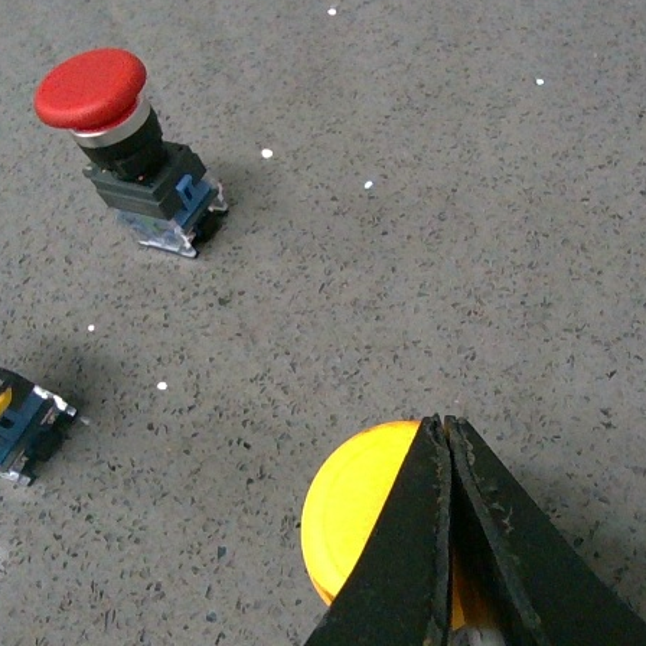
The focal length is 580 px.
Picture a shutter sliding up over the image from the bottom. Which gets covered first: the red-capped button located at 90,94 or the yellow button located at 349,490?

The yellow button

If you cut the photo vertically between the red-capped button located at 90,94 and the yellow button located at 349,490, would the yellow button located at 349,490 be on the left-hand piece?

No

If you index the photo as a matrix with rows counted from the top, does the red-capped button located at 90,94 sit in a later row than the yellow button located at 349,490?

No

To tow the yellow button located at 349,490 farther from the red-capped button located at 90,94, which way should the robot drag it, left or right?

Right

